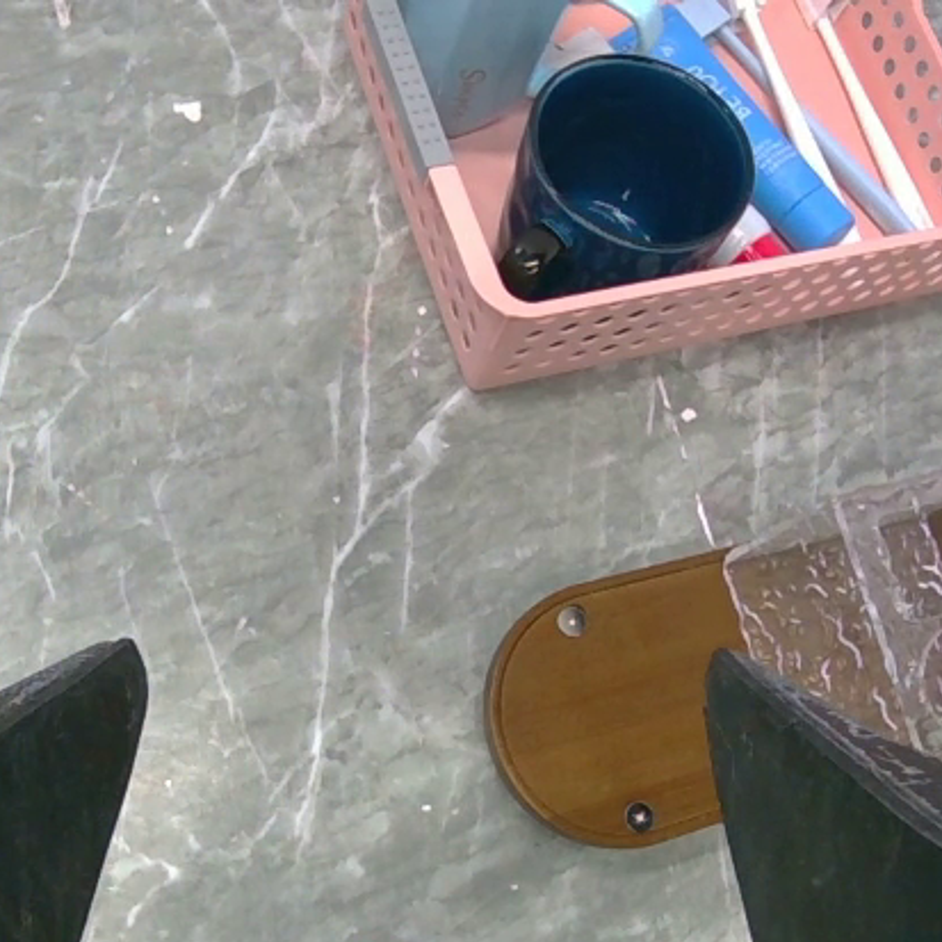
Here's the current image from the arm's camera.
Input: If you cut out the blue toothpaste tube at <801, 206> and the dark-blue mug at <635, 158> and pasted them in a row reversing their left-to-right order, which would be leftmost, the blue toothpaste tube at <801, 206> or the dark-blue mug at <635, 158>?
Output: The blue toothpaste tube.
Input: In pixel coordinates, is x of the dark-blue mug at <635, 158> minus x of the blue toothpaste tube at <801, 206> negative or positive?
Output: Negative.
